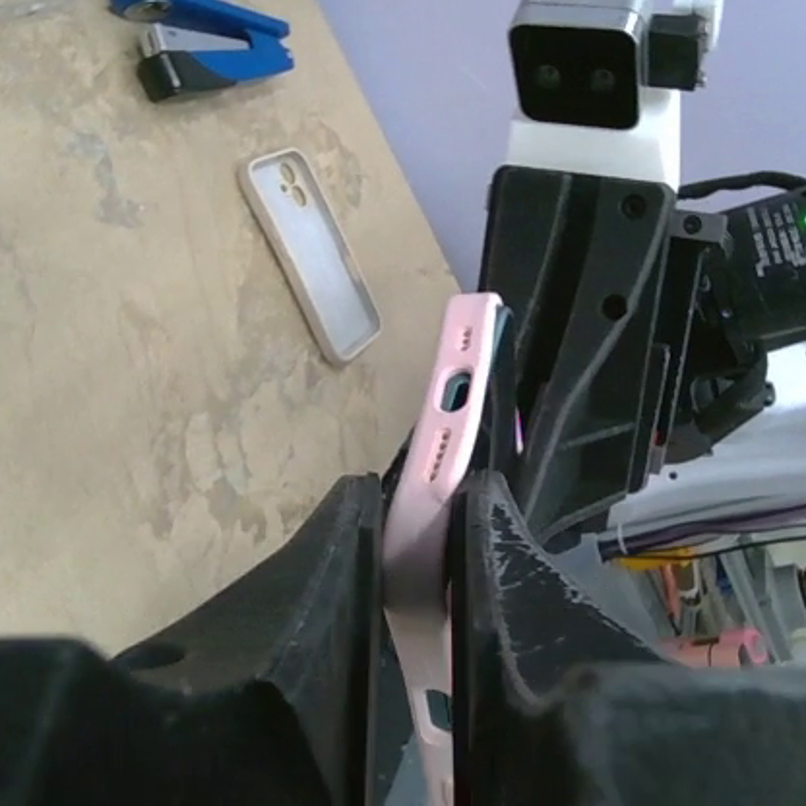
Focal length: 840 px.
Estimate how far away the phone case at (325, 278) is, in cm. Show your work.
Real size: about 15.5 cm
Edge pixels: (265, 156), (361, 351)
Apparent size = sqrt((361 - 265)^2 + (351 - 156)^2) = 217 px
Depth = focal length * real size / apparent size = 840 * 15.5 / 217 = 60.0 cm
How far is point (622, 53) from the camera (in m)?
0.25
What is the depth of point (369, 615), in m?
0.10
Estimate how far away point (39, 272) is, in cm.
39.2
